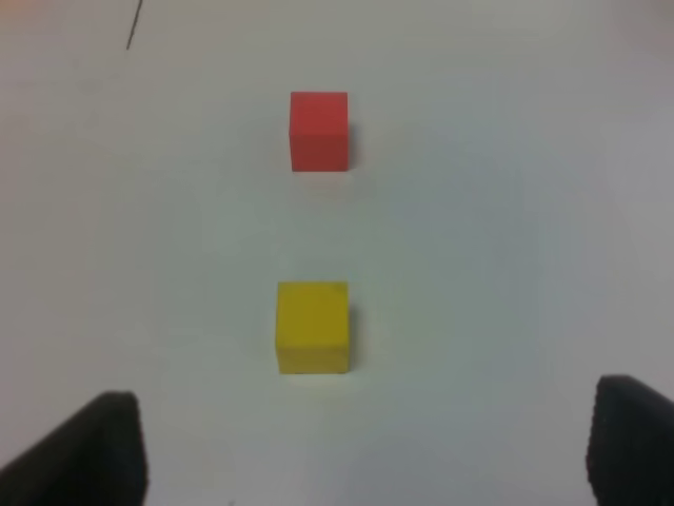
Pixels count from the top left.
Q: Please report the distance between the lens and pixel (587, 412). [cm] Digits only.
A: 36.3
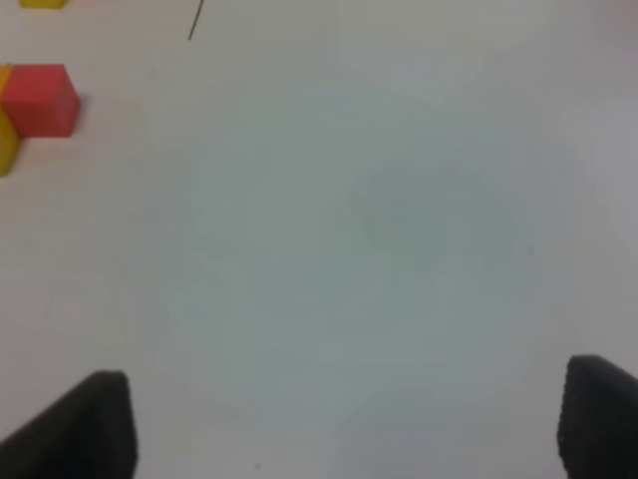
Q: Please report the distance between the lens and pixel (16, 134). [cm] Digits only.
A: 47.2
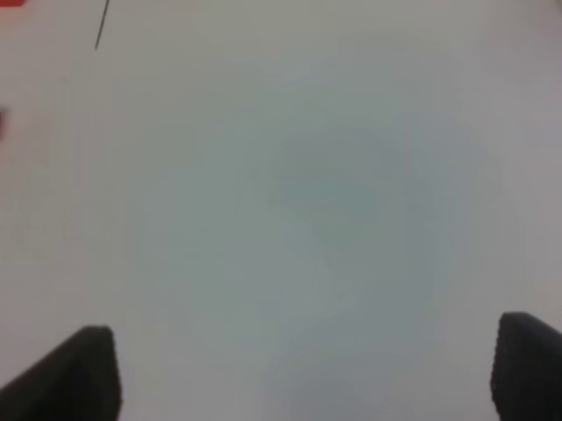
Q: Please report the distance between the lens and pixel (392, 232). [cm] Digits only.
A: 41.3
